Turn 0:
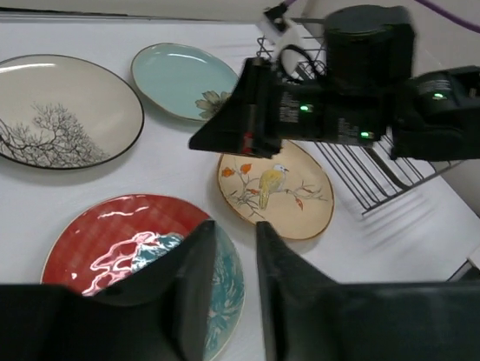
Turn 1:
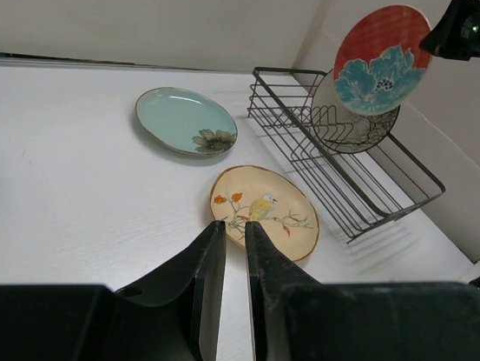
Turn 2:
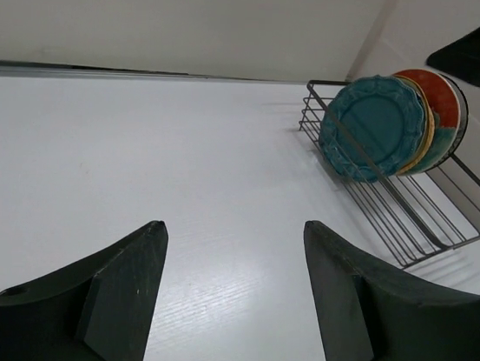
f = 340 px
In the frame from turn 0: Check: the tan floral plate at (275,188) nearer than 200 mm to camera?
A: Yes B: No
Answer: B
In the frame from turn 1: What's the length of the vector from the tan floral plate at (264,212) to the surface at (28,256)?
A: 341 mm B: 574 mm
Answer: A
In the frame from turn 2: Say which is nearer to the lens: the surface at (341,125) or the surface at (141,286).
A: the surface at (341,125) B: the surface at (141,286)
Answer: B
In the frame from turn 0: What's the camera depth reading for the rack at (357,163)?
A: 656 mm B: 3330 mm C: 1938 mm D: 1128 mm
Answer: A
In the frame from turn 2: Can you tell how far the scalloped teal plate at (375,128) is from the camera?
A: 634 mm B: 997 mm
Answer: A
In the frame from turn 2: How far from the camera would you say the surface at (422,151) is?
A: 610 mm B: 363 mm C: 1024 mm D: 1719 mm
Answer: A
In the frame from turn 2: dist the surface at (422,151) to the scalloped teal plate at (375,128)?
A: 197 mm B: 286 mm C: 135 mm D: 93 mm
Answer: D
